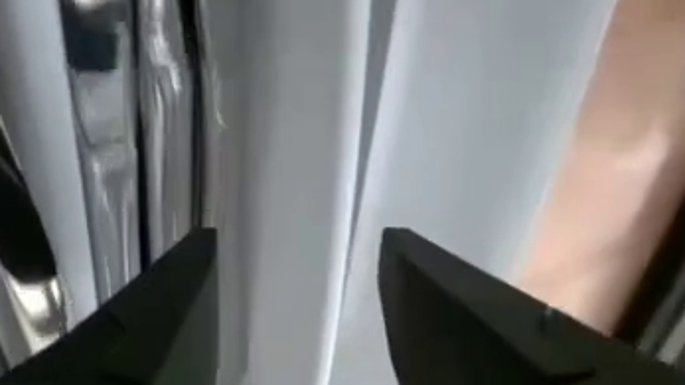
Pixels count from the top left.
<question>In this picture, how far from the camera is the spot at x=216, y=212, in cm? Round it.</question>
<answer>It's roughly 16 centimetres from the lens.</answer>
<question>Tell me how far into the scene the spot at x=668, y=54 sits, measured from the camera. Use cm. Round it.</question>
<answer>Around 33 centimetres.</answer>
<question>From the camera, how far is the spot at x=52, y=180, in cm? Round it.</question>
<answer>12 centimetres, roughly.</answer>
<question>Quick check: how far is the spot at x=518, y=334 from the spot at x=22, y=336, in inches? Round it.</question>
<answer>About 4 inches apart.</answer>
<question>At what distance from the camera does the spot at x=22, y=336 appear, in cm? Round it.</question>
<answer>I'd estimate 13 centimetres.</answer>
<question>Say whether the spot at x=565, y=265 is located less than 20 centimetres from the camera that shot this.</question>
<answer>no</answer>
